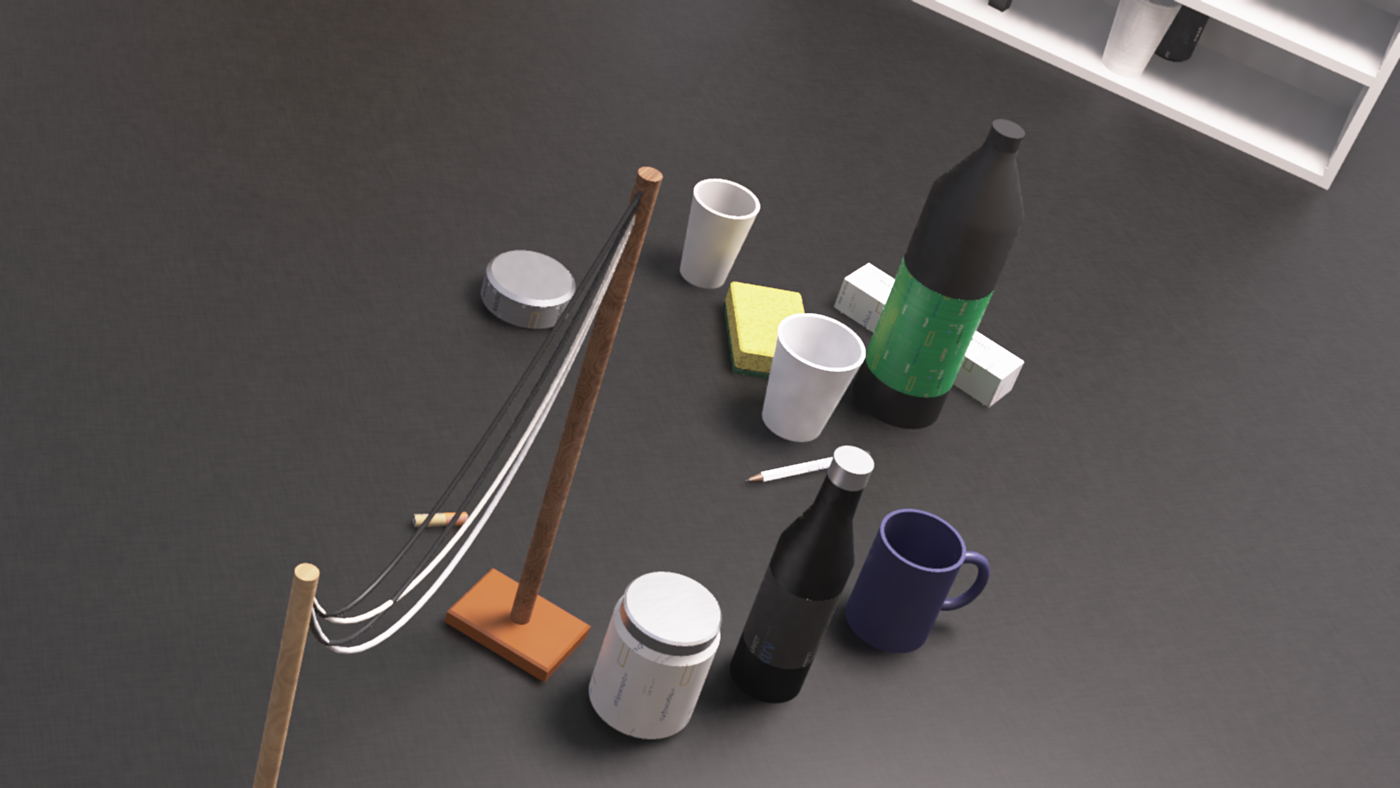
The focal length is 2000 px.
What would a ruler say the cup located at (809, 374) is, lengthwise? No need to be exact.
12 cm
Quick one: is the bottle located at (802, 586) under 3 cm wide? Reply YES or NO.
NO
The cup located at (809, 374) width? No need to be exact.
7 cm
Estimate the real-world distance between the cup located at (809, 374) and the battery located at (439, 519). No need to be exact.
37 cm
